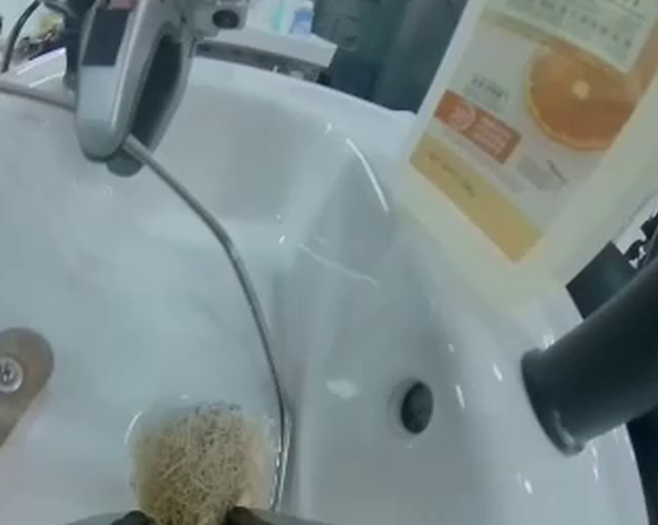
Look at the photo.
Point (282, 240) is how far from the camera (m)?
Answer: Roughly 0.297 metres from the viewpoint.
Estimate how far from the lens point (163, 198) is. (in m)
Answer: Point (163, 198) sits about 0.264 metres away.
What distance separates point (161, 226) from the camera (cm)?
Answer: That's 25.2 centimetres.
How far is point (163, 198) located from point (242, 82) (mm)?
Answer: That's roughly 134 millimetres.
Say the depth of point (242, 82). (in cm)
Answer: About 29.1 centimetres.
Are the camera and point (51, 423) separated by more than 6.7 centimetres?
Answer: yep
